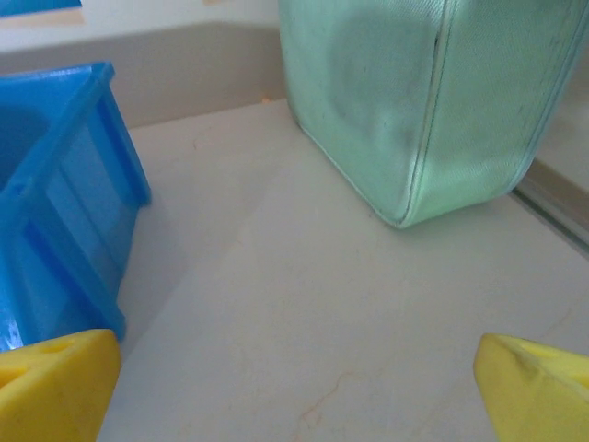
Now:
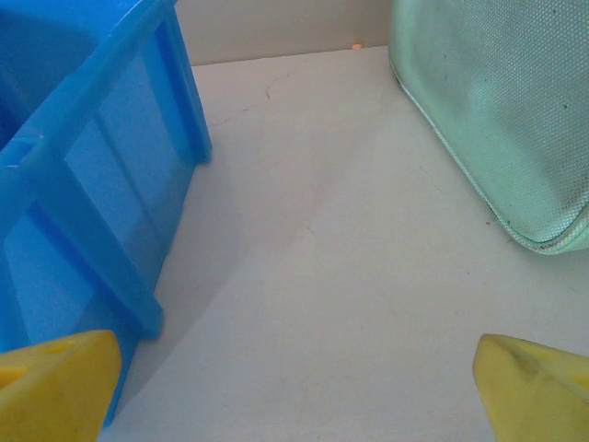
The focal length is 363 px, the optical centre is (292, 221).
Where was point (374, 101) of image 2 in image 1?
[281, 141]
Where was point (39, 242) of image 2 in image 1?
[32, 251]
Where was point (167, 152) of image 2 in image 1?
[114, 196]
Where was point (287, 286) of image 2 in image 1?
[223, 283]
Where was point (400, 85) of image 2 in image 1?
[299, 125]
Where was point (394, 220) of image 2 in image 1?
[301, 224]
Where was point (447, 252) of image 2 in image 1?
[341, 240]
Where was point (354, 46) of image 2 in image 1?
[263, 101]
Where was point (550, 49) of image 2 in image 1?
[372, 91]
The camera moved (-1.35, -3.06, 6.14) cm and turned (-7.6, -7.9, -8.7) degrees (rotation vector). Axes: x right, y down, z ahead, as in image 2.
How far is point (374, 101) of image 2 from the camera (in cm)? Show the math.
Match in image 1: (281, 141)
Lens distortion: small
With the camera's turn undone = (281, 141) rotated by (7.6, 7.9, 8.7) degrees = (348, 91)
Shift in x = 348 − 374 = -26 px
Pixels from centre = 348 − 292 = 56 px
Depth = (focal length × move right − pixels from centre × move ahead) ÷ shift = (363 × (-1.35) − 56 × 6.14) ÷ (-26) = (-490.05 − 343.84) ÷ (-26) = -833.89 ÷ (-26) = 32.1 cm
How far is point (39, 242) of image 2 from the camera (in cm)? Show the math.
Match in image 1: (32, 251)
Lens distortion: small
With the camera's turn undone = (32, 251) rotated by (7.6, 7.9, 8.7) degrees = (102, 169)
Shift in y = 169 − 242 = -73 px
Pixels from centre = 169 − 221 = -52 px
Depth = (focal length × move down − pixels from centre × move ahead) ÷ shift = (363 × (-3.06) − (-52) × 6.14) ÷ (-73) = (-1110.78 − (-319.28)) ÷ (-73) = -791.5 ÷ (-73) = 10.8 cm
